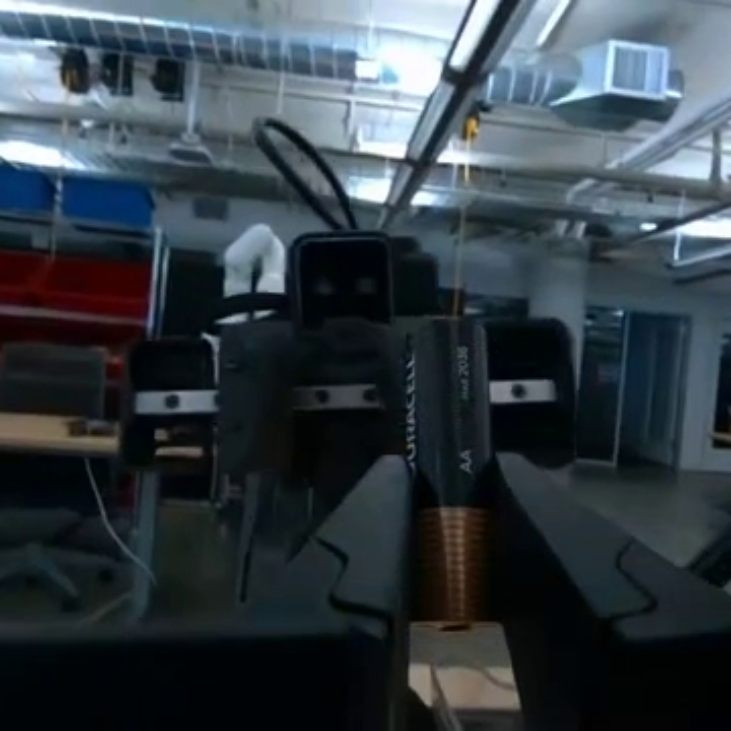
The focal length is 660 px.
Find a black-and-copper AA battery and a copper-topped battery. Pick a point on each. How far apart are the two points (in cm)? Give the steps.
Black-and-copper AA battery: at (447, 384), depth ≈ 10.2 cm
Copper-topped battery: at (451, 526), depth ≈ 9.3 cm
Difference across the image ≈ 2.0 cm
Depth difference = 10.2 - 9.3 = 0.9 cm
Distance = √(difference across the image² + depth difference²) = √(2.0² + 0.9²) = 2.2 cm
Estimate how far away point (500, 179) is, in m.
5.26
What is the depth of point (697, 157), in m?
4.75
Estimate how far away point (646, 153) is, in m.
4.62
